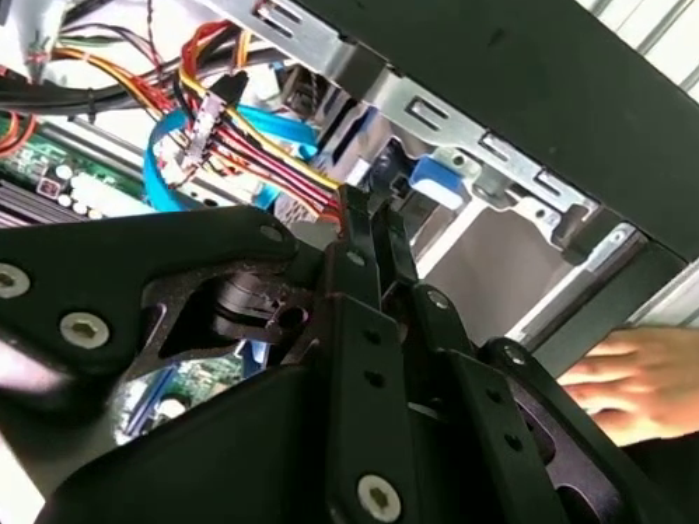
Depth to point [404, 196], please. 18.2 cm
So how far is point [32, 140] from point [618, 7]? 33.0 cm
Camera-to-point [223, 335] range? 10.8 cm
Depth estimate for point [461, 384], please. 9.6 cm
What's the spatial distance between point [454, 502] and point [461, 384]? 2.2 cm
Give the depth of point [618, 156] relative to the camera. 16.0 cm
Determine the distance from point [404, 196] to point [618, 156]. 6.3 cm
Depth-wise, point [454, 502] or point [32, 140]: which comes first? point [454, 502]
